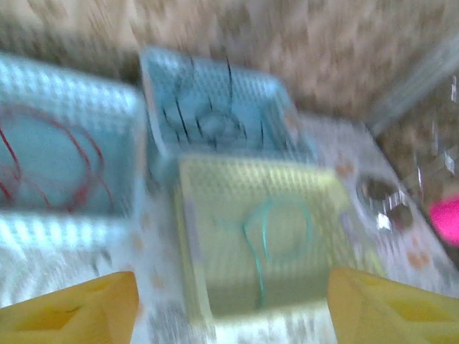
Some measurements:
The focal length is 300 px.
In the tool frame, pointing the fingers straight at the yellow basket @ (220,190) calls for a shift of 14 mm to the left and 157 mm down.
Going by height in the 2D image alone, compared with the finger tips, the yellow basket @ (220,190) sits higher.
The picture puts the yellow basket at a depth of 475 mm.
